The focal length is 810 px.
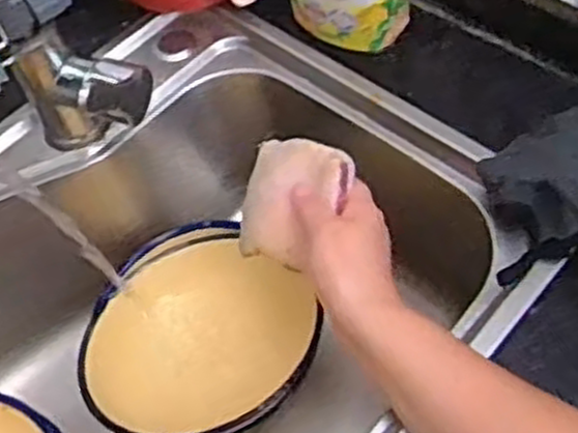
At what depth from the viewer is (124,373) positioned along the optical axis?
2.219 feet

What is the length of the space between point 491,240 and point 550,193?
0.214ft

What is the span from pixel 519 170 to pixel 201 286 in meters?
0.295

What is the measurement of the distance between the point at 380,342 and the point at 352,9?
27.8 cm

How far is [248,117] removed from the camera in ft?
2.223

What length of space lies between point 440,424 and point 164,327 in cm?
31.4

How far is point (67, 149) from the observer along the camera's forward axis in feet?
2.152

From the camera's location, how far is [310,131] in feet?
2.166

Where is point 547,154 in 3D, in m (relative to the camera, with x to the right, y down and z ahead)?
(0.175, -0.042, 0.529)

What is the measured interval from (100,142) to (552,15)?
36.6 cm

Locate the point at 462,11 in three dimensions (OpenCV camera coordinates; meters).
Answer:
(0.144, -0.169, 0.649)

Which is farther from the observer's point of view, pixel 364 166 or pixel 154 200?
pixel 154 200

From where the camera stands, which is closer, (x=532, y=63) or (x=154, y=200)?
(x=532, y=63)

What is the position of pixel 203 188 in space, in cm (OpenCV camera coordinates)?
(-7.9, -2.8, 77.2)

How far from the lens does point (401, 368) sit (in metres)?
0.450

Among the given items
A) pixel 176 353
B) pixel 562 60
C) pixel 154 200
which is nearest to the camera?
pixel 562 60

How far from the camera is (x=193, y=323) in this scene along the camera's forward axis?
69.1cm

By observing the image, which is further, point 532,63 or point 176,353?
point 176,353

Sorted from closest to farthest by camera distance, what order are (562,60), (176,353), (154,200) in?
(562,60) → (176,353) → (154,200)

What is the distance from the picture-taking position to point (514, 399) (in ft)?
1.374

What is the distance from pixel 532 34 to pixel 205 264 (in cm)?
33.0

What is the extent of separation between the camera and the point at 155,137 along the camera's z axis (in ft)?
2.442

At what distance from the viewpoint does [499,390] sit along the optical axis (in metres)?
0.423
